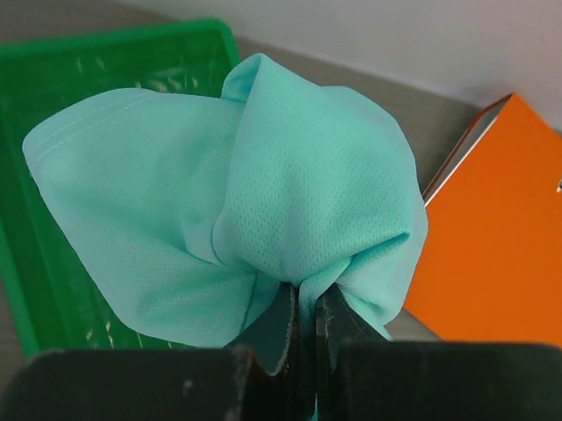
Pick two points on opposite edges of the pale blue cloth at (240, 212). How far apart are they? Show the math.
Physical size ≈ 11.6 cm
Endpoints: (78, 253), (414, 170)
Size in the image = √((414 − 78)² + (253 − 170)²) = 346 px
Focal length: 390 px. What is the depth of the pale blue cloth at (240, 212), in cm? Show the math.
Depth = focal length × physical size / size in the image = 390 × 11.6 / 346 = 13.1 cm
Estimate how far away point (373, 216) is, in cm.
12.0
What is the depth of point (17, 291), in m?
0.323
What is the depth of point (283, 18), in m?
0.436
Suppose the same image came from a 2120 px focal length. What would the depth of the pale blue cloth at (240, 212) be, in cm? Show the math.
Depth = focal length × physical size / size in the image = 2120 × 11.6 / 346 = 71.1 cm
